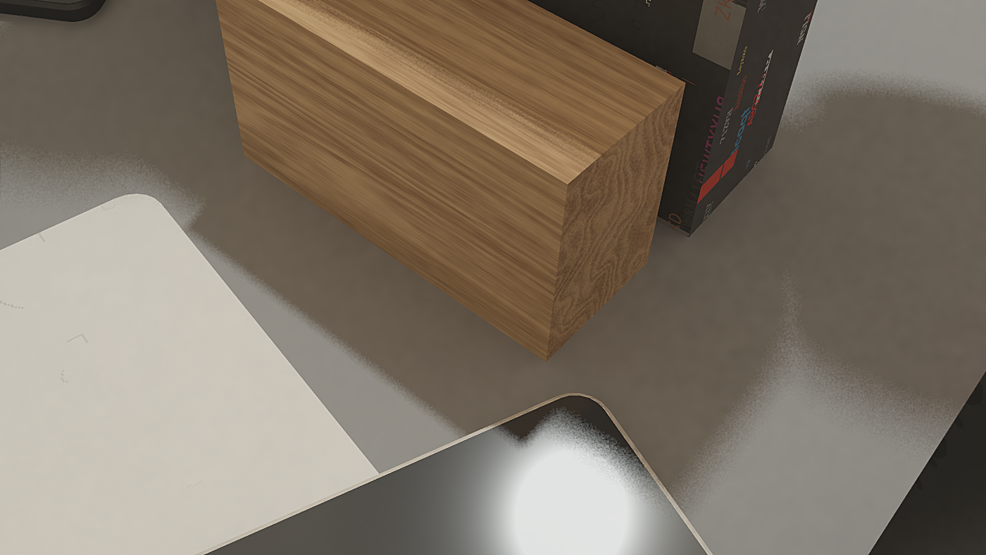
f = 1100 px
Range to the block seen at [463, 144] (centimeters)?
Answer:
29.3
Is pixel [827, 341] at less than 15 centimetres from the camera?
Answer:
no
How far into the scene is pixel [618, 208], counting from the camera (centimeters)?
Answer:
31.1
